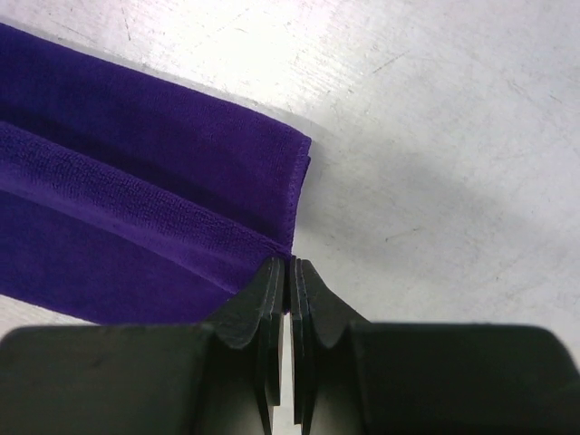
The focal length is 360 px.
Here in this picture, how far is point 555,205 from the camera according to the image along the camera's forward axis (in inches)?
8.33

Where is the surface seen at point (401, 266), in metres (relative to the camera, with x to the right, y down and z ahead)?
(0.072, 0.032, 0.227)

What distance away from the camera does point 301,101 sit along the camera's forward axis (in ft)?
0.663

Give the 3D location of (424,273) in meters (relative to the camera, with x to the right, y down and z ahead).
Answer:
(0.087, 0.036, 0.227)

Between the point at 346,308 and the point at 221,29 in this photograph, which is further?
the point at 221,29

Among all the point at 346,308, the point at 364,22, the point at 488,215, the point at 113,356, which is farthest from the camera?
the point at 488,215

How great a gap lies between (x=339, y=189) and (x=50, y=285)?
19.9cm

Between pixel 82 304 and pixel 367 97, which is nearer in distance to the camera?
pixel 367 97

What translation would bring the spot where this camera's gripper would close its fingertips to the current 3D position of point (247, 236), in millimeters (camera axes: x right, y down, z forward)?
(-14, -10, 4)

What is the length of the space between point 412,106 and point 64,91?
195 mm

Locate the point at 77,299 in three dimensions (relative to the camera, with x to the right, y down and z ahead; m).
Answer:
(-0.140, 0.055, 0.235)

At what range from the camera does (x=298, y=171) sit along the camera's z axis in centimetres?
20.5

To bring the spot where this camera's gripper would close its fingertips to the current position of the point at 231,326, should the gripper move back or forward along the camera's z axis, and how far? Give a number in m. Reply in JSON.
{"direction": "back", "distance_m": 0.074}

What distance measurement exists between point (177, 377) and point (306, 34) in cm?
19.9

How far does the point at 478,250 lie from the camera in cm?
22.1

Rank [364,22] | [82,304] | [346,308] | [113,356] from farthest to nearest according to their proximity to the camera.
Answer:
[82,304]
[364,22]
[346,308]
[113,356]

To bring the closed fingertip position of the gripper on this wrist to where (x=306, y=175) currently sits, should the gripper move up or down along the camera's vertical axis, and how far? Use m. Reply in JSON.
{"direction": "up", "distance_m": 0.043}

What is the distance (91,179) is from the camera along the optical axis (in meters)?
0.160

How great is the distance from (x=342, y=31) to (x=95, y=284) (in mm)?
216

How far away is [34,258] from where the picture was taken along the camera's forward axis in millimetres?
228

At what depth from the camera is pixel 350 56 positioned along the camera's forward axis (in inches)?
7.66

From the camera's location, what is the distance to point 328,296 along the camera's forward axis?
0.312ft

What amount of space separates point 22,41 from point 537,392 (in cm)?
25.9

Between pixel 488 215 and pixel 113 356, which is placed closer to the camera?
pixel 113 356

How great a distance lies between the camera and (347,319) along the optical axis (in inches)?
3.12

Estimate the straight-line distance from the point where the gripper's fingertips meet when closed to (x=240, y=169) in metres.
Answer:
0.075

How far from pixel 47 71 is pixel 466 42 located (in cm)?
23.0
